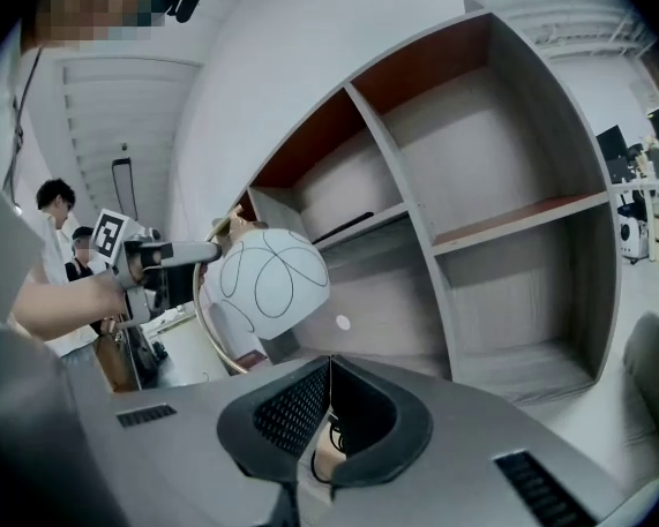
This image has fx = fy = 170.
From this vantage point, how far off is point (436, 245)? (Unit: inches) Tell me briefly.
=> Measured from the camera, point (436, 245) is 7.8 inches away.
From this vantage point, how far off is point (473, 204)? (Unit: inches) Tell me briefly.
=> Measured from the camera, point (473, 204) is 9.7 inches away.
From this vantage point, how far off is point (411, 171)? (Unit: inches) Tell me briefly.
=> Measured from the camera, point (411, 171) is 11.6 inches away.
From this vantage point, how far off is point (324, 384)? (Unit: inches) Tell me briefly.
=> Measured from the camera, point (324, 384) is 3.7 inches away.
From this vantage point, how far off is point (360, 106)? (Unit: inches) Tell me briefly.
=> Measured from the camera, point (360, 106) is 7.6 inches away.
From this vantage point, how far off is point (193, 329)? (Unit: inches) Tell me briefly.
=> Measured from the camera, point (193, 329) is 35.4 inches away.
